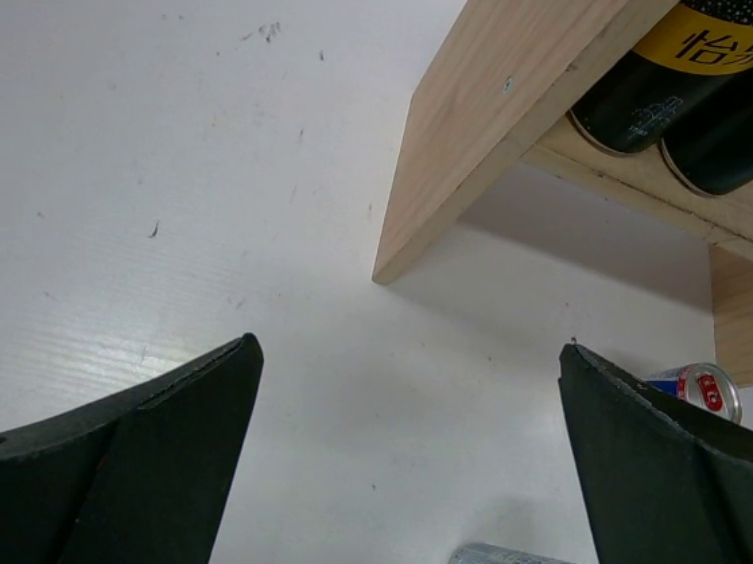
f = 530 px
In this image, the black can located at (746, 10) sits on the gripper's right.
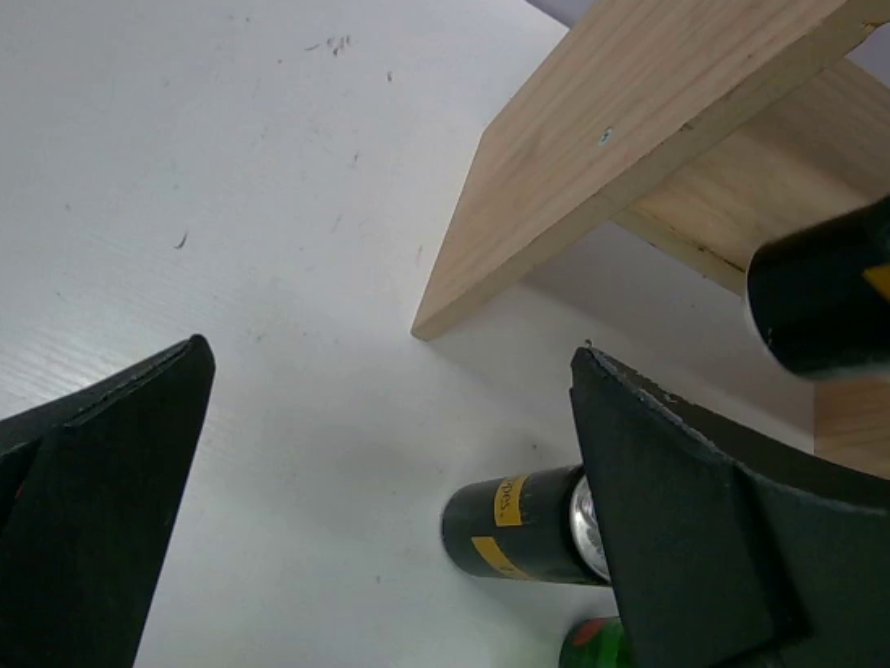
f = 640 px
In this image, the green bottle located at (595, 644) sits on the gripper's right.
